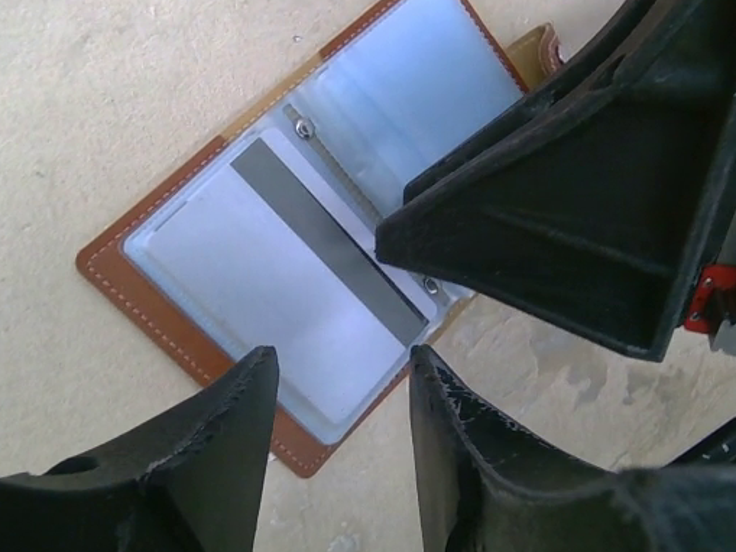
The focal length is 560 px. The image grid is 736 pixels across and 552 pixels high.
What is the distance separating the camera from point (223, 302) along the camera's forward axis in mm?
180

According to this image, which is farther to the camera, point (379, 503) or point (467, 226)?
point (379, 503)

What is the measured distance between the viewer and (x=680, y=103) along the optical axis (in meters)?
0.108

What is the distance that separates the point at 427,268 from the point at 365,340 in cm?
4.8

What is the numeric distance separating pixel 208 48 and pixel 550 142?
111 millimetres

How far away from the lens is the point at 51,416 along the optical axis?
6.52 inches

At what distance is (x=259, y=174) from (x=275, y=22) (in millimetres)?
50

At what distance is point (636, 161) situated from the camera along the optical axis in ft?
0.392

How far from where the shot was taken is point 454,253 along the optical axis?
153 mm

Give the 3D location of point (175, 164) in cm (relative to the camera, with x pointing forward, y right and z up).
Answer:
(17.3, -5.9, 3.5)

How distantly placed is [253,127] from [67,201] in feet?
0.196

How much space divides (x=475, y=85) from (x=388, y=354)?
10.4 centimetres

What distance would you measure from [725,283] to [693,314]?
1.1 centimetres

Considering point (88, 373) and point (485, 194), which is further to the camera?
point (88, 373)

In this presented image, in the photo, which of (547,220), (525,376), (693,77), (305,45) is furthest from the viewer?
(525,376)

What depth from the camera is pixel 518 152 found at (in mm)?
130

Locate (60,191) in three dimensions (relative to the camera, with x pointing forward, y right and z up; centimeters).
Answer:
(16.2, -8.9, 2.5)

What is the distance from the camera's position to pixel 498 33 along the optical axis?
213 mm

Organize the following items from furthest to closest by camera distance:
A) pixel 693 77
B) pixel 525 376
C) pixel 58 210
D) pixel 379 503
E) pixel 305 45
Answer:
pixel 525 376
pixel 379 503
pixel 305 45
pixel 58 210
pixel 693 77

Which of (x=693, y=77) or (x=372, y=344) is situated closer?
(x=693, y=77)

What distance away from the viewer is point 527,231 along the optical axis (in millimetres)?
140

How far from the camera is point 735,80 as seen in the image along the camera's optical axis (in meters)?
0.100

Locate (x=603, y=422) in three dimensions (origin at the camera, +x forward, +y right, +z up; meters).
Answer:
(0.248, 0.104, -0.065)
